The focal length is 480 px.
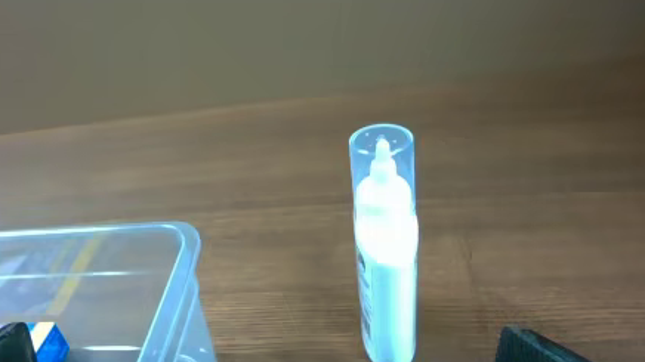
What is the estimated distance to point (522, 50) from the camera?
57.6cm

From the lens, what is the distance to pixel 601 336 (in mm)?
287

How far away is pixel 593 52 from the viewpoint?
578 mm

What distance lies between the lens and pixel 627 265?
328 millimetres

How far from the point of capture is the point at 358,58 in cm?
57.9

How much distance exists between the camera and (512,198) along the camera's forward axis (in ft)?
1.30

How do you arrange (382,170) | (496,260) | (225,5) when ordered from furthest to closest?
(225,5) → (496,260) → (382,170)

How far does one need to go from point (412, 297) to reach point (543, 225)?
0.17 m

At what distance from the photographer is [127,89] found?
1.966 feet

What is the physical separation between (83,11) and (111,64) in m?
0.07

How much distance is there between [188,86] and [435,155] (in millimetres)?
323

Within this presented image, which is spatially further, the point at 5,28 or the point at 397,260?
the point at 5,28

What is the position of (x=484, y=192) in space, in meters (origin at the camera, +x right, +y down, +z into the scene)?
(0.132, 0.009, 0.408)

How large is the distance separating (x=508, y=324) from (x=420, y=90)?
338mm

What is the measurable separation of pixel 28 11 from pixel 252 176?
1.161 ft

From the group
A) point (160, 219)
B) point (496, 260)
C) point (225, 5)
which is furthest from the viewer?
point (225, 5)

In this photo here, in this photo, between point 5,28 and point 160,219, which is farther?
point 5,28

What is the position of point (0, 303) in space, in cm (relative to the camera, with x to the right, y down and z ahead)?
(-21.7, 8.3, 30.4)

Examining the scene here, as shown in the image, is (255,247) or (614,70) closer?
(255,247)

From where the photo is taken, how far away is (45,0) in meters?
0.53

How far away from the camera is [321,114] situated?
0.56 metres

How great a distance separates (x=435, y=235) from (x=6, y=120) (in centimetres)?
59.2

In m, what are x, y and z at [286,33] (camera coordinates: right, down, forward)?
(-0.043, -0.174, 0.561)
